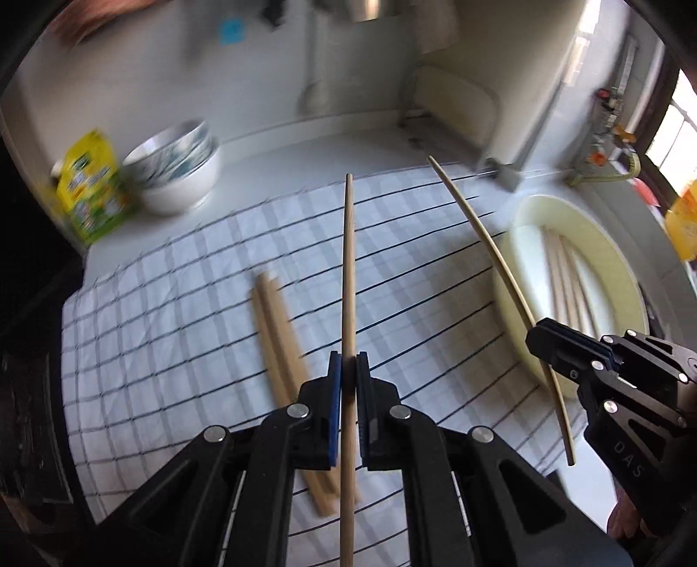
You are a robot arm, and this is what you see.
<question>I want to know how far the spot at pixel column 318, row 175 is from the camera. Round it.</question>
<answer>Roughly 38 centimeters.</answer>
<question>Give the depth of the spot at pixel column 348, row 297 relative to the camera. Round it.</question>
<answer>It's roughly 14 centimeters from the lens.</answer>
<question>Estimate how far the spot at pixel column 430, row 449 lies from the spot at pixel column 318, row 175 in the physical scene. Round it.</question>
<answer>About 40 centimeters, straight-line.</answer>
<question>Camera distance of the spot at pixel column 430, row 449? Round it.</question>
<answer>Somewhere near 6 centimeters.</answer>
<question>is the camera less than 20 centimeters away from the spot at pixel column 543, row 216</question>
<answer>No</answer>
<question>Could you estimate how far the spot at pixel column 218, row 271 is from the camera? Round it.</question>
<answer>The depth is 28 centimeters.</answer>
